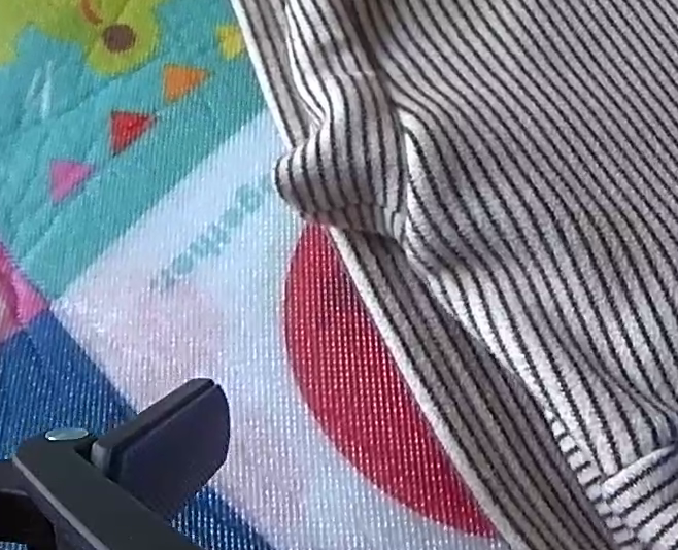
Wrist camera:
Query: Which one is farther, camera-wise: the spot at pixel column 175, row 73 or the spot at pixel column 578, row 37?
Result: spot at pixel column 175, row 73
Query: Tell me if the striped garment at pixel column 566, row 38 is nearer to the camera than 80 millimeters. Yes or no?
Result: No
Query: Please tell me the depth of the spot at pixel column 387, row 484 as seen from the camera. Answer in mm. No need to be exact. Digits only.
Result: 178
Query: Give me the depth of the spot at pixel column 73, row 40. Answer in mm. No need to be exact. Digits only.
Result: 241
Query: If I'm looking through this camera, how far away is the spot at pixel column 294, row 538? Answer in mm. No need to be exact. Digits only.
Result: 175
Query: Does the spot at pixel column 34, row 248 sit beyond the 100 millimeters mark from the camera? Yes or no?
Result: Yes
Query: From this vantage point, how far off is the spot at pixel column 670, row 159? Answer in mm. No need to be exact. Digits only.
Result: 172
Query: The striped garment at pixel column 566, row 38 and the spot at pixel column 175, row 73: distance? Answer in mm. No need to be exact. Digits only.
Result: 118
